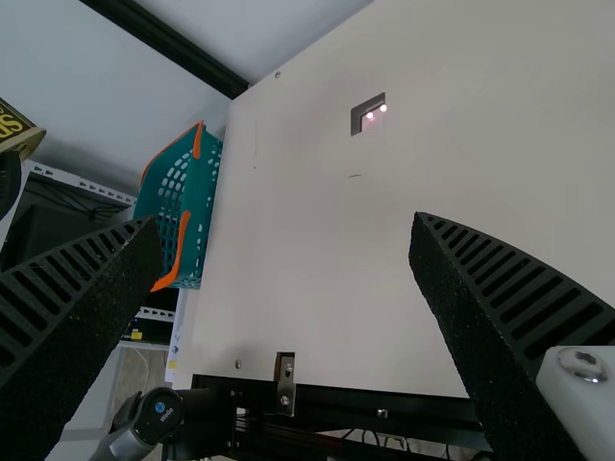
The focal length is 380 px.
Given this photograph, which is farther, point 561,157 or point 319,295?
point 319,295

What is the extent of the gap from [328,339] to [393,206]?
0.19 metres

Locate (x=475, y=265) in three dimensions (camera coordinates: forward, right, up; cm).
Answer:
(8.9, 4.0, -0.8)

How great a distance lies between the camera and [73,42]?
791 millimetres

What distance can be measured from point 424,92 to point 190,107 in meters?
0.68

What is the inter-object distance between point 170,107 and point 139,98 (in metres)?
0.08

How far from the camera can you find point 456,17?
496 millimetres

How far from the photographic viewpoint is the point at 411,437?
392 mm

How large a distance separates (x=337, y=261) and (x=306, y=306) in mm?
80

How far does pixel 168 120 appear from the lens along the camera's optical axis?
103.7 centimetres

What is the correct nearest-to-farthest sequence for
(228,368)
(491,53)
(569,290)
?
(569,290) → (491,53) → (228,368)

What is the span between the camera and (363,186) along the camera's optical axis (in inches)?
20.68

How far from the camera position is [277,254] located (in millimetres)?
610

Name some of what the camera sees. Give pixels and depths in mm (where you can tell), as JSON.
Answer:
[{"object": "can", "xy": [20, 130]}, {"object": "teal basket", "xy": [196, 210], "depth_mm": 767}]

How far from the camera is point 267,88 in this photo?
787 millimetres

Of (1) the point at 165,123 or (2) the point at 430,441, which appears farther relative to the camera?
(1) the point at 165,123

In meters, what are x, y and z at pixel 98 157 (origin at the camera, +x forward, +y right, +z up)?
(1.229, -0.688, 0.237)

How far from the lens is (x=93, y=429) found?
2335 millimetres
